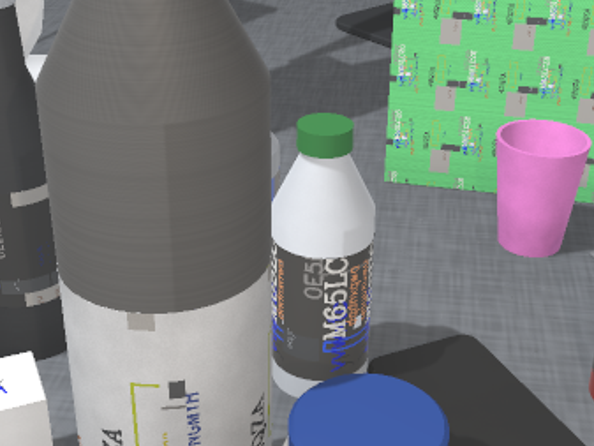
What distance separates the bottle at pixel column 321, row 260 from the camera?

514 millimetres.

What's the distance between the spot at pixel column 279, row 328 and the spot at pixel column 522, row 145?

266 millimetres.

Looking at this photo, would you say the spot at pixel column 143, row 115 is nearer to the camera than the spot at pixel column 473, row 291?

Yes.

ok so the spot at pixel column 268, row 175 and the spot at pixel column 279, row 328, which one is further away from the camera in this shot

The spot at pixel column 279, row 328.

